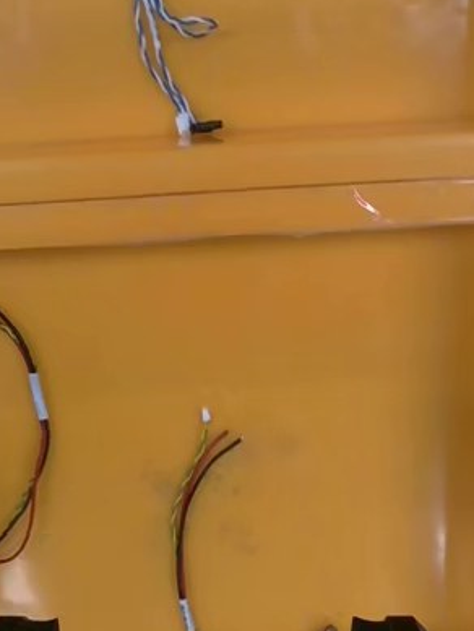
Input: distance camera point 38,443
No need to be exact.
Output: Its depth is about 12 in.
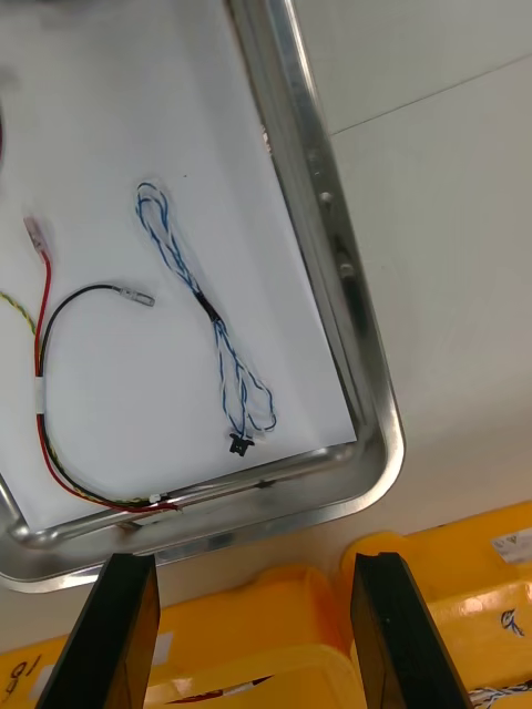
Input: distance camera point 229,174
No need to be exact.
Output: Its depth is about 8 in.
